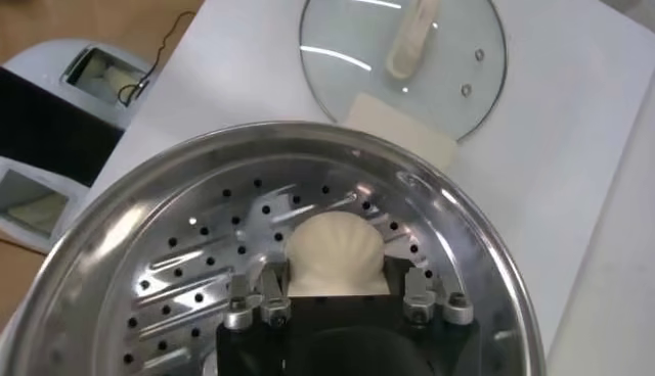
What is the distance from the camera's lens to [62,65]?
913mm

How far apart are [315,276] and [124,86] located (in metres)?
1.058

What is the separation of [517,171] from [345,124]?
24.0 centimetres

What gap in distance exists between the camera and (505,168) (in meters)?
0.447

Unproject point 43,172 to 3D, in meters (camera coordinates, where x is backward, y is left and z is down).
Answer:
(-0.867, 0.744, -0.057)

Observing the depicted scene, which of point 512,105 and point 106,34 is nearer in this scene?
point 512,105

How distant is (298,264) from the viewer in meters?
0.230

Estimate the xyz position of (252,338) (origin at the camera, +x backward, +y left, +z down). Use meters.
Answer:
(-0.141, 0.032, 0.061)

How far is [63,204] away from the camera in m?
0.936

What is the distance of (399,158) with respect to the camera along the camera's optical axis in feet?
0.837

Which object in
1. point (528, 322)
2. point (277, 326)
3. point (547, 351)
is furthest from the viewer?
point (547, 351)

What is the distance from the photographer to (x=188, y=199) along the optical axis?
0.263m

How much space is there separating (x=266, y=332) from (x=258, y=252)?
134mm

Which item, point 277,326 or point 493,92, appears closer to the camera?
point 277,326

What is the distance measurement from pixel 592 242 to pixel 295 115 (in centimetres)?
42.9

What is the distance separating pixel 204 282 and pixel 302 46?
12.44 inches

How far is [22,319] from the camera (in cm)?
17.7

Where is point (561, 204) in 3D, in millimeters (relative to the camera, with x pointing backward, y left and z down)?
(-450, -312, 14)

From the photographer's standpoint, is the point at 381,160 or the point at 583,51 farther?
the point at 583,51

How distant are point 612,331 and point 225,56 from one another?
24.15 inches

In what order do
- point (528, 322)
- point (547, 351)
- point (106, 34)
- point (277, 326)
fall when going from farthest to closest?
point (106, 34)
point (547, 351)
point (528, 322)
point (277, 326)

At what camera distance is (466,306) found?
154 mm

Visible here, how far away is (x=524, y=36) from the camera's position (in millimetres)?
473
